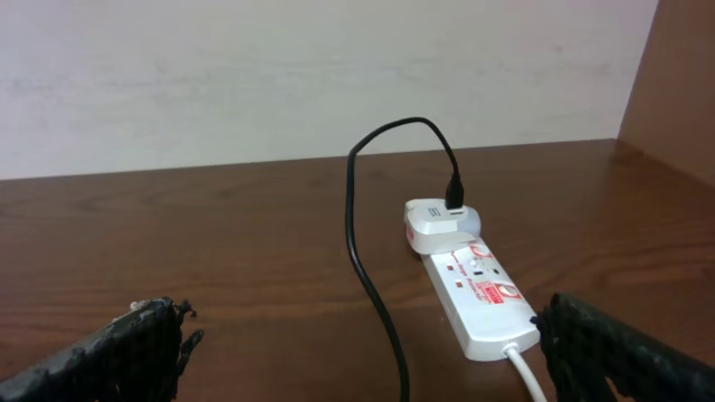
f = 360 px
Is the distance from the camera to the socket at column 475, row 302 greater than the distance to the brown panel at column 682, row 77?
No.
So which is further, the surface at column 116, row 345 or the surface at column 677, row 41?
The surface at column 677, row 41.
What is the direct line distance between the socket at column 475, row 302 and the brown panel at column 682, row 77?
52.0 cm.
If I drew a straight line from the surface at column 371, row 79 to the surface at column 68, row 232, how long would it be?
46.4 cm.
